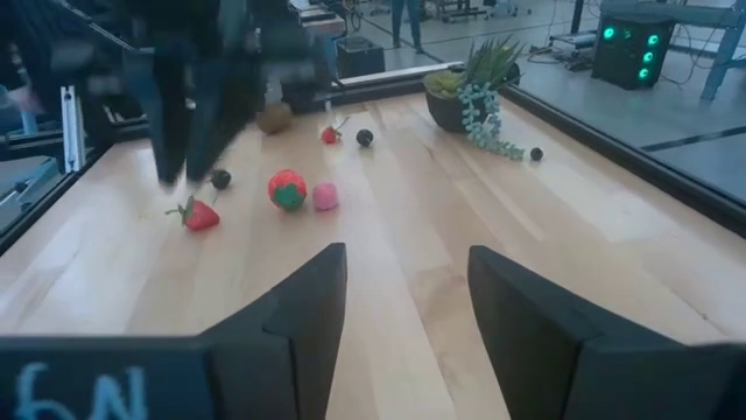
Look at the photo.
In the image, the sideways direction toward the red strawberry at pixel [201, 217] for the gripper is left.
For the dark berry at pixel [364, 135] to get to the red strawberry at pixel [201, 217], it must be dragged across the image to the left.
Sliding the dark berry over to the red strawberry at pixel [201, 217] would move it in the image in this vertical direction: down.
